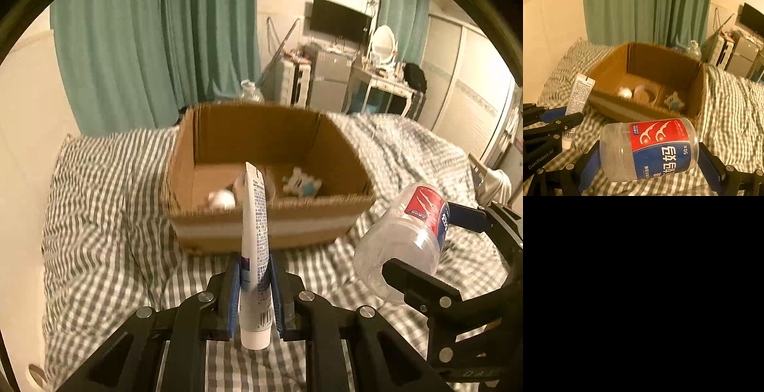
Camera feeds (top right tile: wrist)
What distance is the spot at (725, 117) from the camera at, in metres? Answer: 0.370 m
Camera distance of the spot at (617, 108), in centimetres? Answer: 27.4 cm
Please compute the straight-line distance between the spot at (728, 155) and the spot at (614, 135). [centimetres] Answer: 35.4 cm
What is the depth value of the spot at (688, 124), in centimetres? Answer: 10.2 cm
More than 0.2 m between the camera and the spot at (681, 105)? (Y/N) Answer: Y
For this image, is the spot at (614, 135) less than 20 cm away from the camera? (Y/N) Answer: Y
